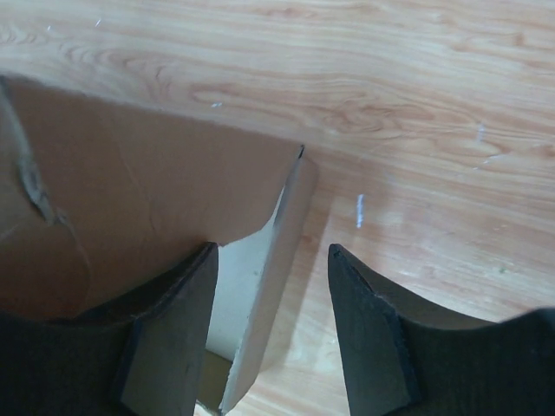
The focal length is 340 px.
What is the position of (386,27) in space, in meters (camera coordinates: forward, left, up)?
(0.264, -0.088, 0.141)

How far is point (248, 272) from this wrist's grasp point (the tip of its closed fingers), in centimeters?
14.5

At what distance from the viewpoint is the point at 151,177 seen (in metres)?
0.106

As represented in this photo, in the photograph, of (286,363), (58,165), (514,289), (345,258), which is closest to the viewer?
(58,165)

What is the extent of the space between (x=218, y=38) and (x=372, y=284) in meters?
0.283

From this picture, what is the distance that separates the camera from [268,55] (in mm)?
291

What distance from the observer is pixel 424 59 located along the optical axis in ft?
0.840

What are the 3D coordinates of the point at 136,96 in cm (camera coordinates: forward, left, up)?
(32.6, 13.5, 10.6)

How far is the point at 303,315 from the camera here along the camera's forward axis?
0.907ft

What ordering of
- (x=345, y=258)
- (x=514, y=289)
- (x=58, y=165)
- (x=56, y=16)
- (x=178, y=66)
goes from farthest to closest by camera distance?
(x=56, y=16) → (x=178, y=66) → (x=514, y=289) → (x=345, y=258) → (x=58, y=165)

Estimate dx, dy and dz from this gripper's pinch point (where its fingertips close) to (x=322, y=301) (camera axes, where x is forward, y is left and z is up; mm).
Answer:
(123, -44, -58)

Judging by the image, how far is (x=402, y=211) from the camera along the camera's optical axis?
0.845ft

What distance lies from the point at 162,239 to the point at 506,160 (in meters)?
0.242

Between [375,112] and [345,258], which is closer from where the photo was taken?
[345,258]

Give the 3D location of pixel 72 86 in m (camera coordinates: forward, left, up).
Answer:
(0.348, 0.211, 0.125)

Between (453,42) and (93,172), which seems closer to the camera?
(93,172)

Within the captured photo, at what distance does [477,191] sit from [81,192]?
253 mm

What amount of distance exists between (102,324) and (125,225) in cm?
4.1

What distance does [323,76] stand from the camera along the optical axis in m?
0.277

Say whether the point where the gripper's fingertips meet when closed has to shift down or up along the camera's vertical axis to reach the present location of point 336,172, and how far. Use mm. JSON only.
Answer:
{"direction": "up", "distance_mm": 46}

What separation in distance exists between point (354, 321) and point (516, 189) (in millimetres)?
207

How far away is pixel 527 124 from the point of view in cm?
23.6

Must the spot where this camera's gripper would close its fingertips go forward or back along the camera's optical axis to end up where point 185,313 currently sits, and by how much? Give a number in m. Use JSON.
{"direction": "back", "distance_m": 0.052}

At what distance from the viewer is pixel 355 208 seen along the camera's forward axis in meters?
0.267

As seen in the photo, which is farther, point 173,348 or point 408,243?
point 408,243

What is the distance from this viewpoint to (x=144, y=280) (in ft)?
0.369
